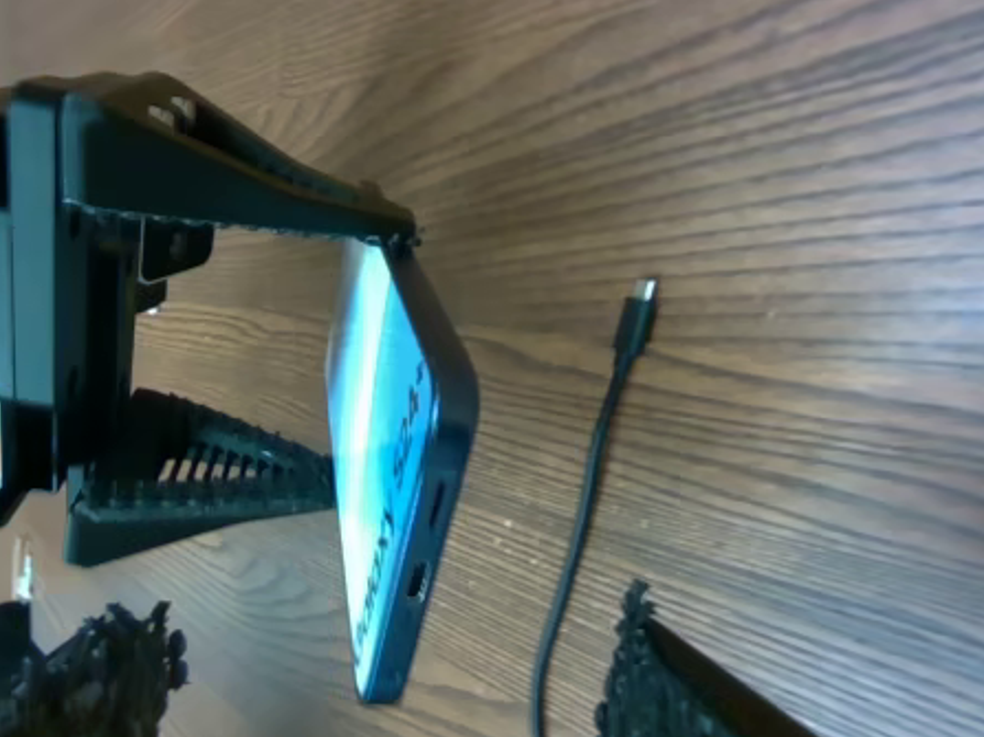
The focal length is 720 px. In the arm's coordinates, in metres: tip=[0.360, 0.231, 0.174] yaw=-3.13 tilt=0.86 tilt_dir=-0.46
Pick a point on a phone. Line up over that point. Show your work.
Phone: at (421, 469)
Going straight down, the gripper lands at: (816, 469)
Error right in the image ≈ -0.011 m
Error up in the image ≈ 0.020 m
Image right, in the arm's axes = (cos(yaw), sin(yaw)) = (cos(-3.13), sin(-3.13)) = (-1.000, -0.012)
Image up, in the arm's axes = (-sin(yaw), cos(yaw)) = (0.012, -1.000)
Move = error right × image right + error up × image up = -0.011 × (-1.000, -0.012) + 0.020 × (0.012, -1.000) = (0.011, -0.020) m
Target = tip + move = (0.360, 0.231) + (0.011, -0.020) = (0.371, 0.211) m
Length of the move = √(0.011² + (-0.020)²) = 0.023 m
Lined up already (within 0.02 m)? 0.023 ≥ 0.02, so no
